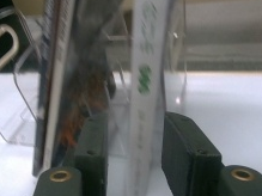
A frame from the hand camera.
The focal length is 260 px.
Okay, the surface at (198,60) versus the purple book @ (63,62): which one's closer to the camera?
the purple book @ (63,62)

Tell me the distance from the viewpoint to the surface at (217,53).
168.0 cm

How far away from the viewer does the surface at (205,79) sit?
40.2 cm

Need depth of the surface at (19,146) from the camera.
35.5 cm

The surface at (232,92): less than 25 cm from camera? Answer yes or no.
no

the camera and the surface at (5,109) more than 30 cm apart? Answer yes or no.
yes

